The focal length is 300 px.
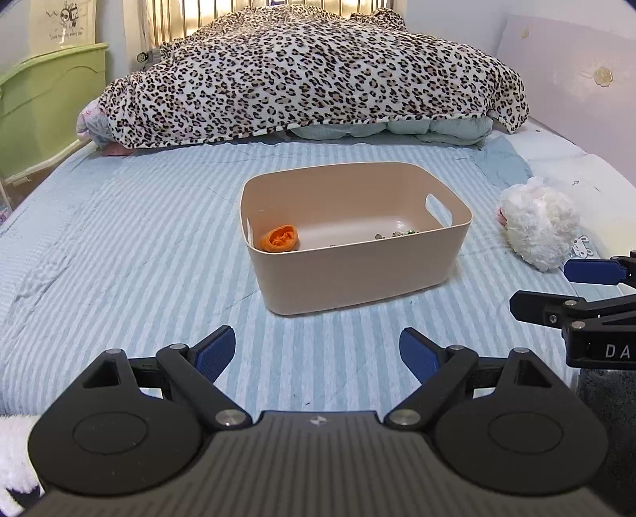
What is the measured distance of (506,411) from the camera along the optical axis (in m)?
0.054

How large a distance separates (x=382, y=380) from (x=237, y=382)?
0.162 metres

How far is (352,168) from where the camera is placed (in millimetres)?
466

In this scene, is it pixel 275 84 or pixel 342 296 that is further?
pixel 275 84

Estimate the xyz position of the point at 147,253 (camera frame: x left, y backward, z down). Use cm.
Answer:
(29.5, -45.1, -0.8)

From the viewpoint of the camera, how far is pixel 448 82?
2.327ft

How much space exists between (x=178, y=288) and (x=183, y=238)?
0.397 ft

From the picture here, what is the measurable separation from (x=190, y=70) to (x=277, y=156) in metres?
0.438

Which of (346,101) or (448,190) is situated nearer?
(448,190)

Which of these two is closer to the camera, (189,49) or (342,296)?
(342,296)

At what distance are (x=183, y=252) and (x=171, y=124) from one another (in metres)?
0.565

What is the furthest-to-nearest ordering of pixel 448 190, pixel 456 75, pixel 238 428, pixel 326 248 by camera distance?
pixel 456 75 > pixel 448 190 > pixel 326 248 > pixel 238 428

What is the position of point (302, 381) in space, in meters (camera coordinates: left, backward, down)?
(0.018, -0.305, 0.135)

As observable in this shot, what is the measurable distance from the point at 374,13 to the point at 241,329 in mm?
1668

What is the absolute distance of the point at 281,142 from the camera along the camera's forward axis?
2.714ft

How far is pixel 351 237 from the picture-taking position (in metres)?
0.496

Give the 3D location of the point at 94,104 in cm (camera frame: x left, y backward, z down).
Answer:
(79.9, -71.9, -54.8)

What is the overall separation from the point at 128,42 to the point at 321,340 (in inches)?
68.51

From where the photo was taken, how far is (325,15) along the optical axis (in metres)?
1.336

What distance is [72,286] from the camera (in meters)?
0.383

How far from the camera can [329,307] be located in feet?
1.202

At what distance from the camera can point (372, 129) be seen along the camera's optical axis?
85.5 cm

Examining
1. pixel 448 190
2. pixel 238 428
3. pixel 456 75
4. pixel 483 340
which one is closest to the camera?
pixel 238 428
